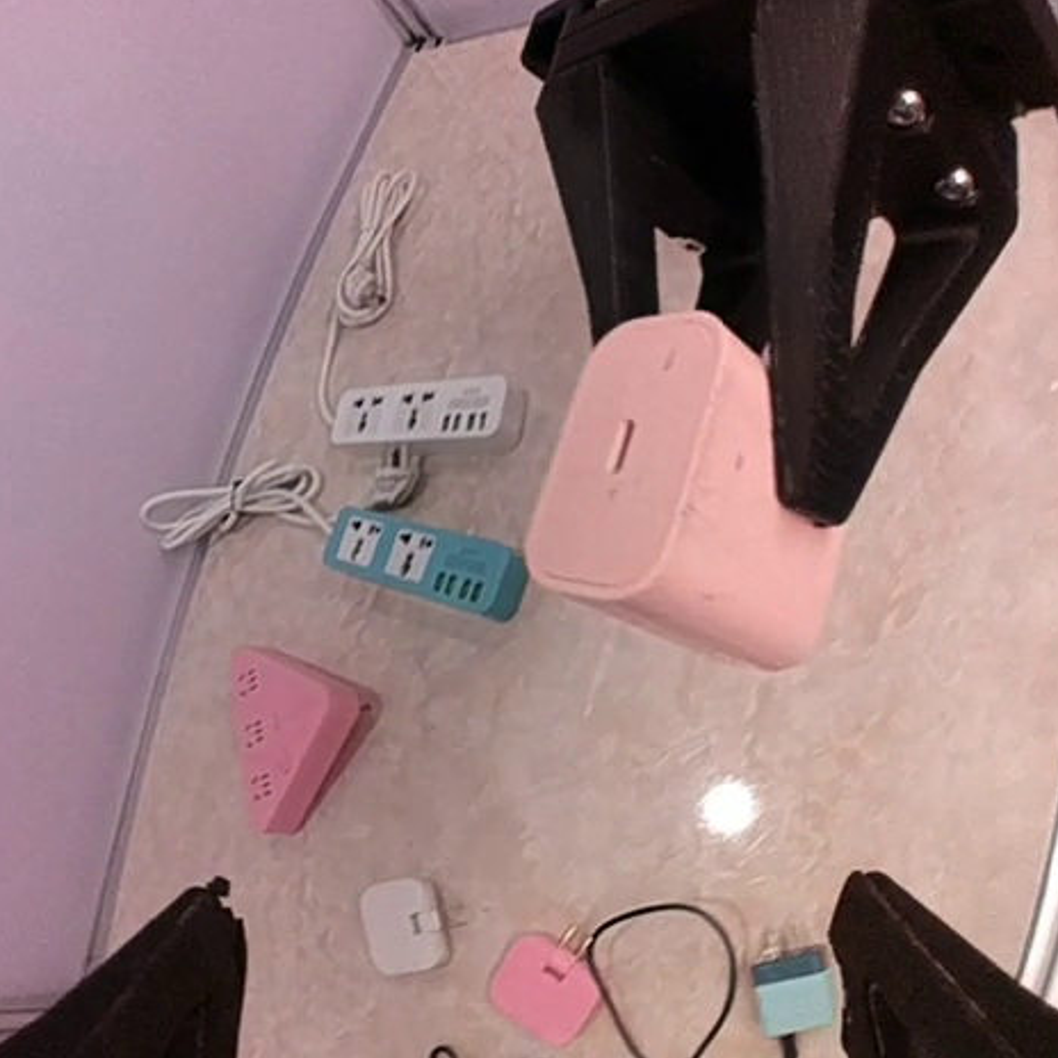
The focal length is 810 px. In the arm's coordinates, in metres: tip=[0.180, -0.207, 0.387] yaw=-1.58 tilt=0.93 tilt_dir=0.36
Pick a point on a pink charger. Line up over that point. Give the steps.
Pink charger: pixel (662, 523)
Going straight down, the gripper lands at: (825, 843)
Gap right in the image ≈ 0.022 m, after correcting for the viewing angle (in raw pixels, the point is left of the landing spot)
Gap up in the image ≈ 0.049 m
Image right, in the arm's axes = (cos(yaw), sin(yaw)) = (cos(-1.58), sin(-1.58)) = (-0.009, -1.000)
Image up, in the arm's axes = (-sin(yaw), cos(yaw)) = (1.000, -0.009)
Move = gap right · image right + gap up · image up = 0.022 · (-0.009, -1.000) + 0.049 · (1.000, -0.009) = (0.049, -0.022) m
Target = tip + move = (0.180, -0.207) + (0.049, -0.022) = (0.229, -0.229) m
Length of the move = √(0.049² + (-0.022)²) = 0.054 m
Lined up before moving (within 0.02 m)? 0.054 ≥ 0.02, so no
